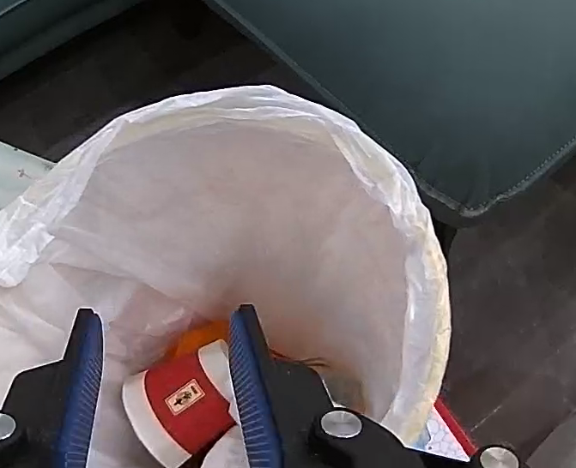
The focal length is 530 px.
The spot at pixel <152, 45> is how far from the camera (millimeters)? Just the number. 1103
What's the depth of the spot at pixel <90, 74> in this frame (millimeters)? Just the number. 1075
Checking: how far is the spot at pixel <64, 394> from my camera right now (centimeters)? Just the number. 8.7
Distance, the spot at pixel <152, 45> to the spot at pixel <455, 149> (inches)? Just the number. 34.3
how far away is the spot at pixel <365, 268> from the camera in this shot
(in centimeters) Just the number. 32.1
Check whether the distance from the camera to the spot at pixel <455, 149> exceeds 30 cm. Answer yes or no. yes
